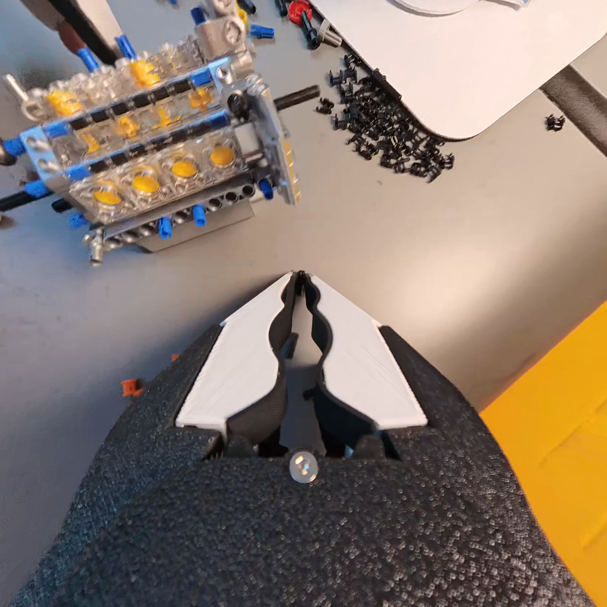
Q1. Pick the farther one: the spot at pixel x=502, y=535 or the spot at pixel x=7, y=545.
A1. The spot at pixel x=7, y=545

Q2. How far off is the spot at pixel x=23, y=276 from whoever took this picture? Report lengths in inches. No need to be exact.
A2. 6 inches

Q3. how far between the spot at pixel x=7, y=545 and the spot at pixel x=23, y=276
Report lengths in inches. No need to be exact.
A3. 6 inches

